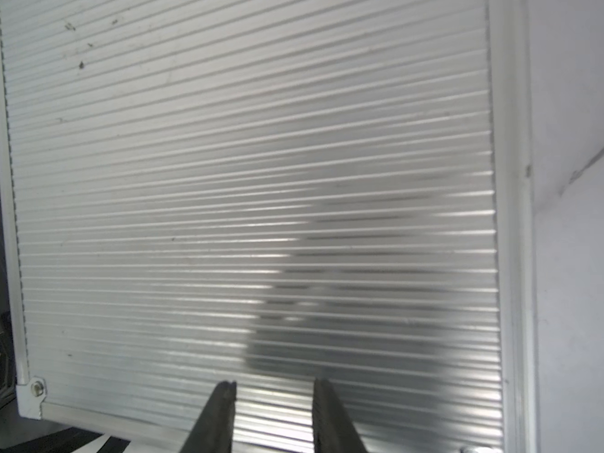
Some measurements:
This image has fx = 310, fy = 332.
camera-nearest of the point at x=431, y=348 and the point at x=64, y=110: The point at x=431, y=348
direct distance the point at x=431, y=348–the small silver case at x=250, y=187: 7.4 cm
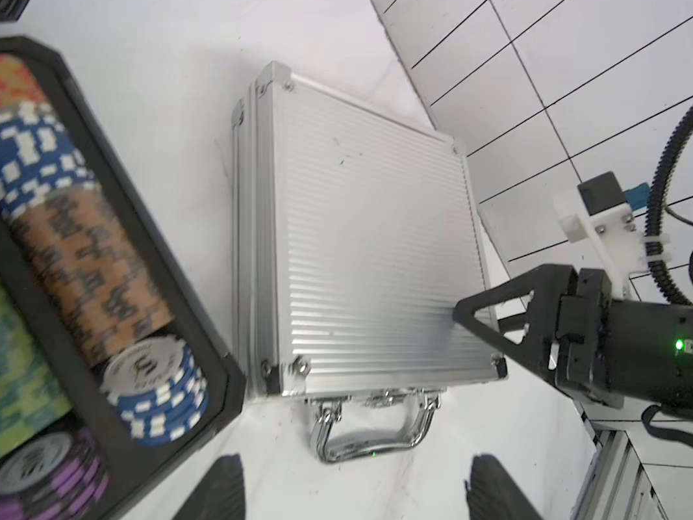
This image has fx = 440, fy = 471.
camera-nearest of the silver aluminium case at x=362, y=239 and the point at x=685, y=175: The silver aluminium case at x=362, y=239
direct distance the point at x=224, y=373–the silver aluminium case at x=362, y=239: 12.2 cm
